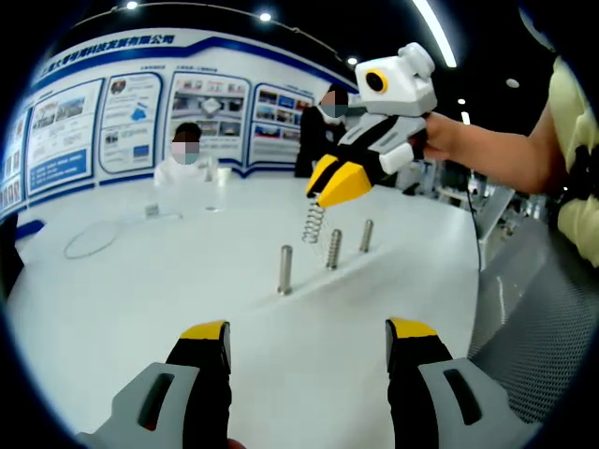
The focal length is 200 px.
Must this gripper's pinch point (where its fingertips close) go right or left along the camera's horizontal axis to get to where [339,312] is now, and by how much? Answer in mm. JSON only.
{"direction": "right", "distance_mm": 35}

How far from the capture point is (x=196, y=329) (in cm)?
8.6

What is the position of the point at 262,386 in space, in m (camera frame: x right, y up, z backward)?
(-0.030, -0.116, -0.110)

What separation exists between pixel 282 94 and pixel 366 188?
269.7 cm

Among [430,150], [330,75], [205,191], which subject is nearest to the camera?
[430,150]

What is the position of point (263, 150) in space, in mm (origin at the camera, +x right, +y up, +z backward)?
(-516, 1022, -2381)

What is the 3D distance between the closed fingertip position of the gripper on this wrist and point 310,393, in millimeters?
62

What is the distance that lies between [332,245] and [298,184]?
827mm

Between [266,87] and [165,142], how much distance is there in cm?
139.0

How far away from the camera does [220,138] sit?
1966mm

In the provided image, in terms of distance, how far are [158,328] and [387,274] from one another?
0.305m

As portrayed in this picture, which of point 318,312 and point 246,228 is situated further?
point 246,228

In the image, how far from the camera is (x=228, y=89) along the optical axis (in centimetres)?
174.0

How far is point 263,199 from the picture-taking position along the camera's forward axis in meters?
0.649

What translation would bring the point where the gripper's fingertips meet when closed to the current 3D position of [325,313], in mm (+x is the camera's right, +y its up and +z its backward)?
(19, -31, -80)

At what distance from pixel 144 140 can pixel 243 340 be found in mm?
2233

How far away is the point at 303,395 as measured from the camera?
10.7 cm

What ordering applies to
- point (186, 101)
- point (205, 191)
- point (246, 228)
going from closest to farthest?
point (246, 228)
point (205, 191)
point (186, 101)

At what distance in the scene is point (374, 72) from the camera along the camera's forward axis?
0.437 feet

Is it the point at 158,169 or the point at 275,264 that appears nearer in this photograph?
the point at 275,264

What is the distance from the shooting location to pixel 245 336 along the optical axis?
0.509 feet

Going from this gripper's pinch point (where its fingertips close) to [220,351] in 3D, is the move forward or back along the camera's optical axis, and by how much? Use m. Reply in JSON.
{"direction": "back", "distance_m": 0.043}

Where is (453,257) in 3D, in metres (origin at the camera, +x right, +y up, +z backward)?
(0.336, -0.064, -0.348)

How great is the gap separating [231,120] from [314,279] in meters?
2.315

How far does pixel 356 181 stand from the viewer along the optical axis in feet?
0.508

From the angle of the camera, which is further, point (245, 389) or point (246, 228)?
point (246, 228)

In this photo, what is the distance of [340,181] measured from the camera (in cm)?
15.7
